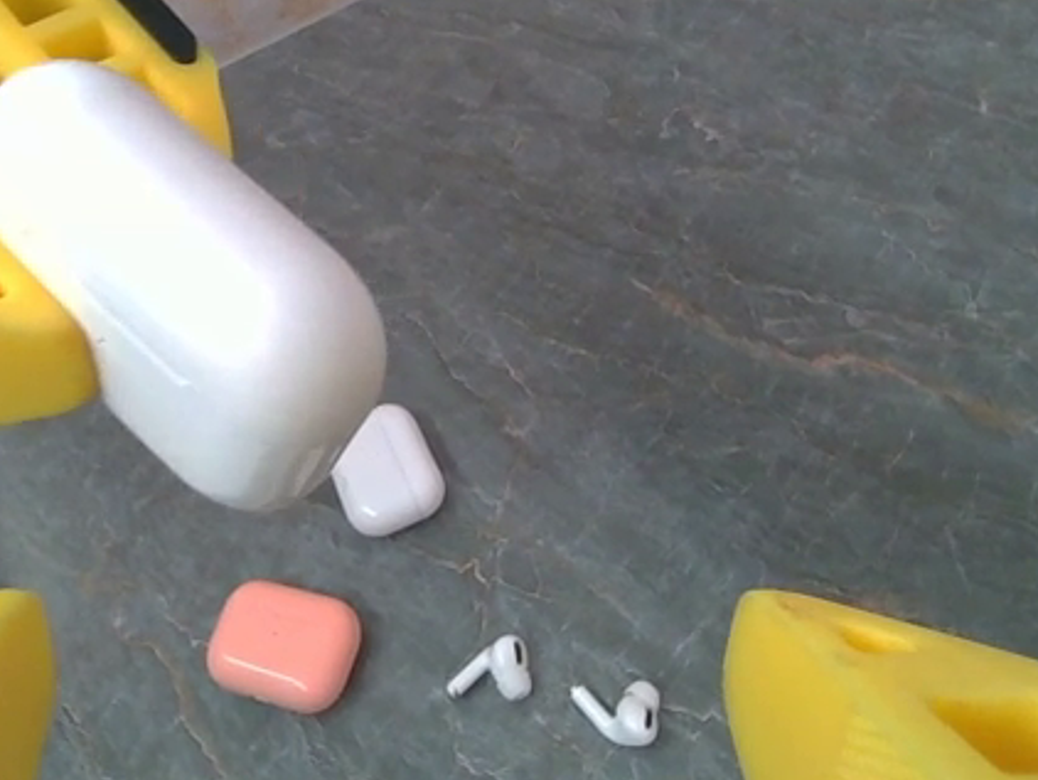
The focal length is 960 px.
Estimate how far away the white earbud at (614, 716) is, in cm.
33.4
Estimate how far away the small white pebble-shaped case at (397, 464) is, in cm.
41.8
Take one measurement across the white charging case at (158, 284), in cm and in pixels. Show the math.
True size ≈ 2.9 cm
Edge pixels: (94, 350), (257, 186)
Size in pixels = sqrt((257 - 94)^2 + (350 - 186)^2) = 231 px
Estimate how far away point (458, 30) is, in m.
0.67
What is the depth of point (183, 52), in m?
0.14
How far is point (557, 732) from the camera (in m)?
0.35
